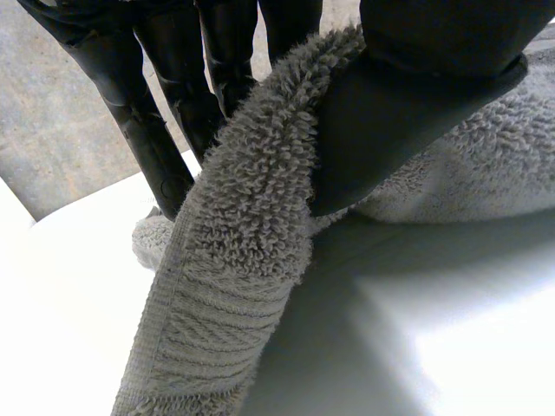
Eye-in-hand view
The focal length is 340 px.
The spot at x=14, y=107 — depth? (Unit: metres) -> ~0.576 m
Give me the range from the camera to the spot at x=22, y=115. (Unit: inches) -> ~23.0 in
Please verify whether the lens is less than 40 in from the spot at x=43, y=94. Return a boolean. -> true
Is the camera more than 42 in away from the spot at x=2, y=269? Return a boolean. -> false
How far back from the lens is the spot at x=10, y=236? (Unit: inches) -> ~22.0 in
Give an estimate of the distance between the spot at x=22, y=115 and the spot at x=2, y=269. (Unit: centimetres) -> ~27.9 cm
